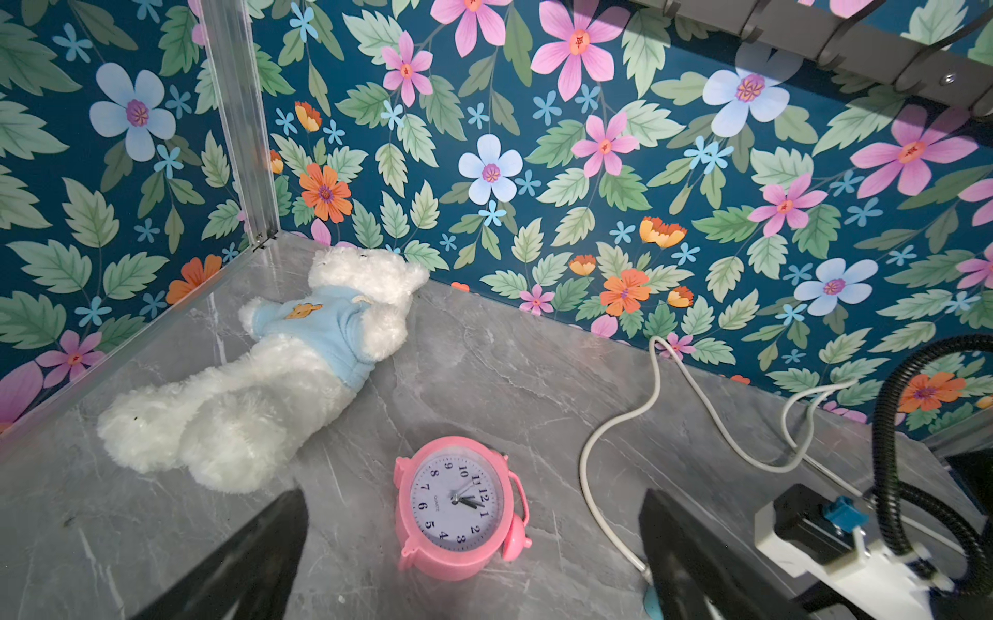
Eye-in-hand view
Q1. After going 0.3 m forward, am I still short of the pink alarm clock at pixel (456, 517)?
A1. no

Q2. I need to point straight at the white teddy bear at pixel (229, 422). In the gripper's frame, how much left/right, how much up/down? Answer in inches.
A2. 6 in to the left and 3 in down

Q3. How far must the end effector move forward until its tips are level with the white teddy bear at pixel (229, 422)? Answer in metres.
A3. 0.11 m

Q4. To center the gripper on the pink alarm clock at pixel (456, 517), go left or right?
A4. left

